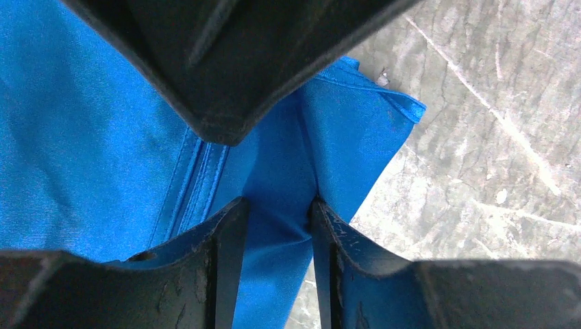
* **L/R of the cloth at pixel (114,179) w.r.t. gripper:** left
